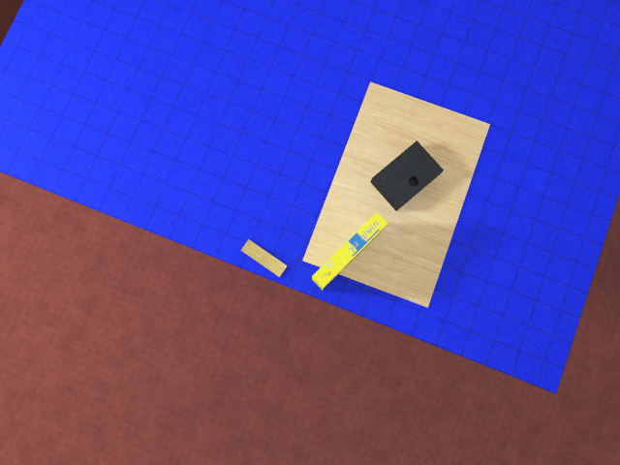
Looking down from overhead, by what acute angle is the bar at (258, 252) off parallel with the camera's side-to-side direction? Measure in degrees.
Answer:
35
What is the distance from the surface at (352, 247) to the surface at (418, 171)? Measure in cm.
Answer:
23.1
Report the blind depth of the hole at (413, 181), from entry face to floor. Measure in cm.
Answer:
2.6
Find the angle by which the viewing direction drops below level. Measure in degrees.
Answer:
82
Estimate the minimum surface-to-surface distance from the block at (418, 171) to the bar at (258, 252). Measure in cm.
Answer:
24.0
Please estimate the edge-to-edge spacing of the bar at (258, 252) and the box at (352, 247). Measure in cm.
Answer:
5.6
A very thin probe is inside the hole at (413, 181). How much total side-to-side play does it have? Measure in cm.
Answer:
2.1
